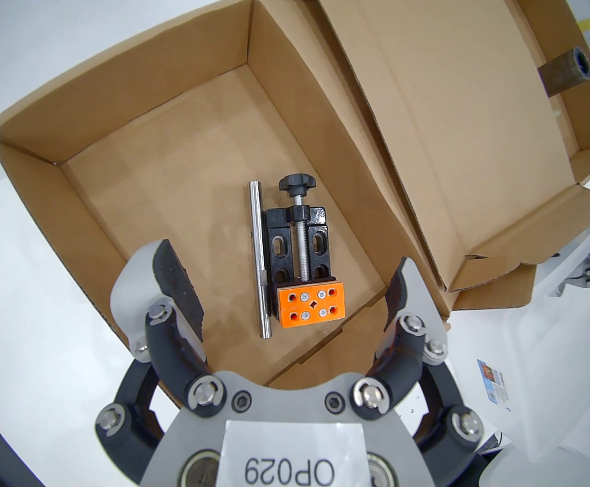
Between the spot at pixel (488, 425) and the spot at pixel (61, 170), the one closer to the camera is the spot at pixel (61, 170).
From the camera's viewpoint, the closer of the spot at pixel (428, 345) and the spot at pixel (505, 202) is the spot at pixel (428, 345).
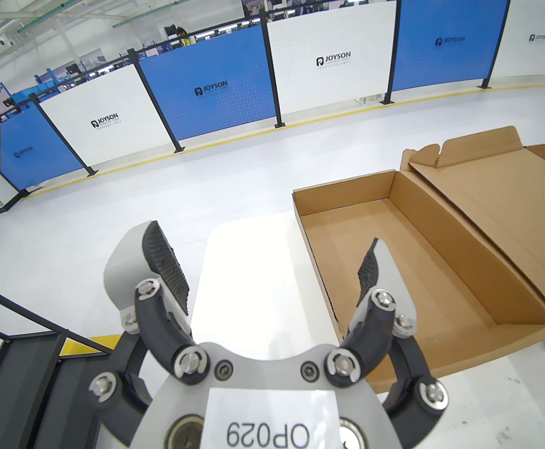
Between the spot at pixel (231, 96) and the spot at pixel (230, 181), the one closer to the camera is the spot at pixel (230, 181).
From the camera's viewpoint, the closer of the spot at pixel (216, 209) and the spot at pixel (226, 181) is the spot at pixel (216, 209).
